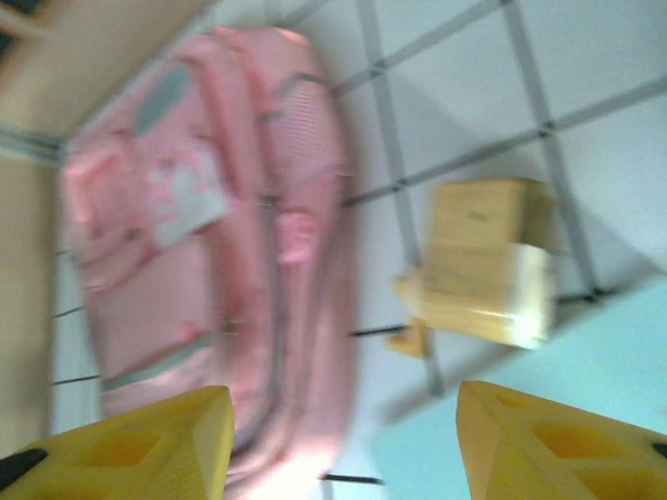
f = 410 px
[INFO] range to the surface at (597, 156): 226 millimetres
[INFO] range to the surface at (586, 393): 195 millimetres
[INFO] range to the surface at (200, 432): 76 millimetres
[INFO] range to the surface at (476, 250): 212 millimetres
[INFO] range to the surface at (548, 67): 247 millimetres
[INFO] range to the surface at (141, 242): 402 millimetres
